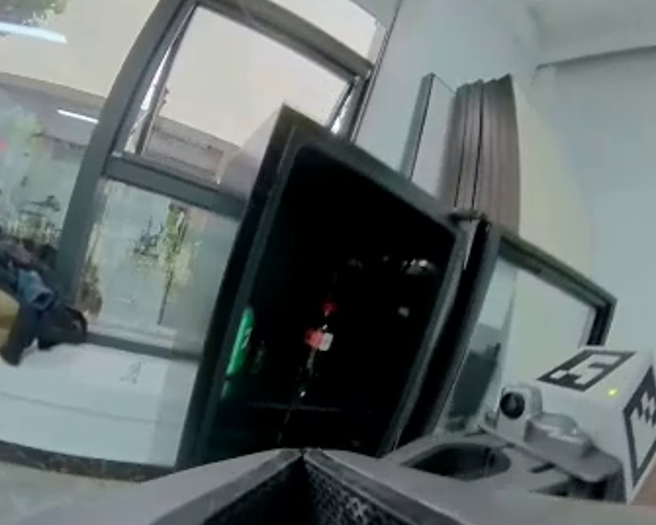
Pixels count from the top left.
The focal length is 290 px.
Along the camera's viewing axis, the surface at x=531, y=290 is 48.4 centimetres out.
Looking through the camera, the surface at x=153, y=320 is about 101.2 centimetres away.
Measured from the camera, the farther of the surface at x=247, y=128 and the surface at x=525, y=314 is the surface at x=247, y=128.
Going straight from the surface at x=320, y=130 to the surface at x=247, y=128 covers 98.1 centimetres.
